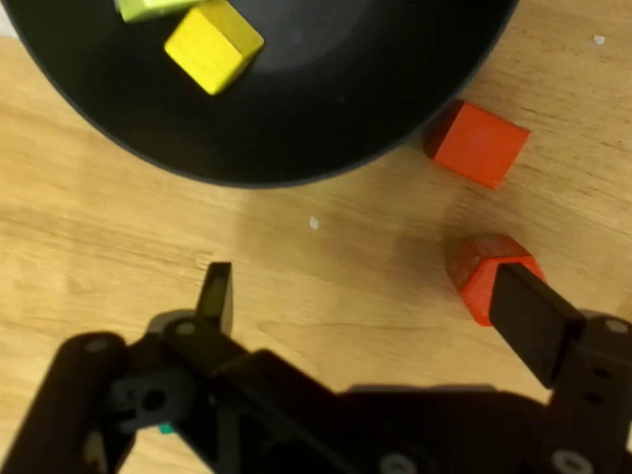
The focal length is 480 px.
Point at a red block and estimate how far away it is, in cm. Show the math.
Location: (487, 251)
Endpoints: (462, 298), (521, 246)
Size in pixels = sqrt((521 - 462)^2 + (298 - 246)^2) = 79 px
Actual size: about 3.6 cm
Distance = focal length * actual size / size in pixels = 480 * 3.6 / 79 = 21.9 cm
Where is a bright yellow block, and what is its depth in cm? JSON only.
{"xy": [212, 45], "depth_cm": 19.7}
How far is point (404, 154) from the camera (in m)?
0.229
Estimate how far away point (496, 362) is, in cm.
26.1
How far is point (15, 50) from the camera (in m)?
0.226
